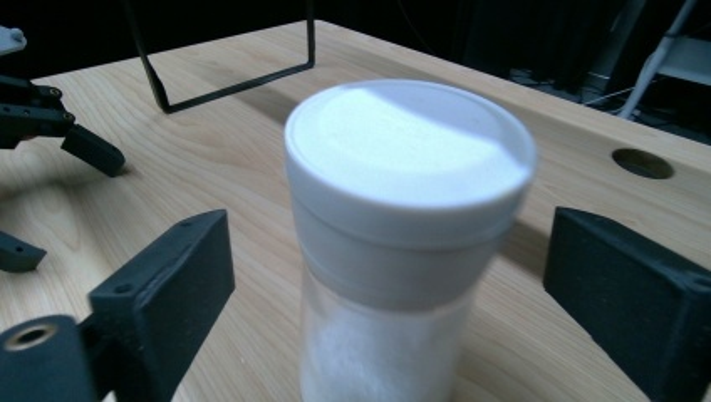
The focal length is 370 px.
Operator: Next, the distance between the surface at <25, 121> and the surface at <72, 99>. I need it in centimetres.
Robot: 18.9 cm
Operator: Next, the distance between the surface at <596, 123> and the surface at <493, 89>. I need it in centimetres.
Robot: 13.4 cm
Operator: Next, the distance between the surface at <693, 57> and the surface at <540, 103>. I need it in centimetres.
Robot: 151.6 cm
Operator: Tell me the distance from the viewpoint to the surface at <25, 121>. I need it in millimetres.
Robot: 272 mm
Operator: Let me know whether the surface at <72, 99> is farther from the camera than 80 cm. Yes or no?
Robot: No
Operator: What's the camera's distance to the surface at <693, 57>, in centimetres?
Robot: 143.7 cm
